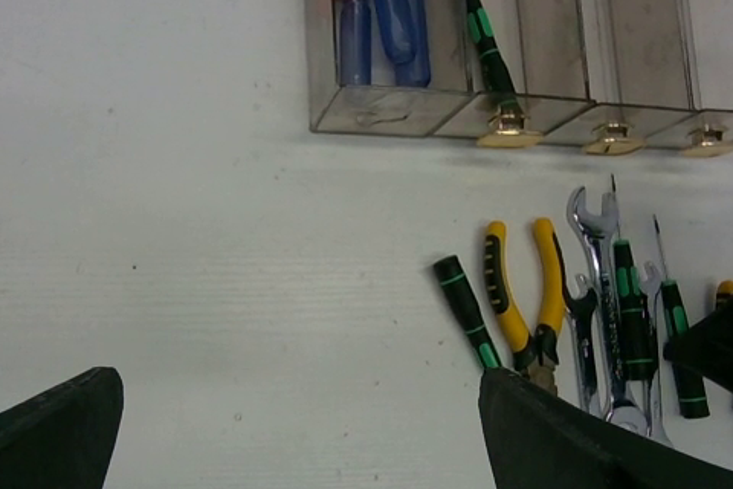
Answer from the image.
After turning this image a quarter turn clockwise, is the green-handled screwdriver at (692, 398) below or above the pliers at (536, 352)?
below
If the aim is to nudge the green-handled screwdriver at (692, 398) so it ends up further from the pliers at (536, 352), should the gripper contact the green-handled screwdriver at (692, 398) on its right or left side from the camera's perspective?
left
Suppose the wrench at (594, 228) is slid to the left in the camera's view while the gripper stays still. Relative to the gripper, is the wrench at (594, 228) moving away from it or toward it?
toward it
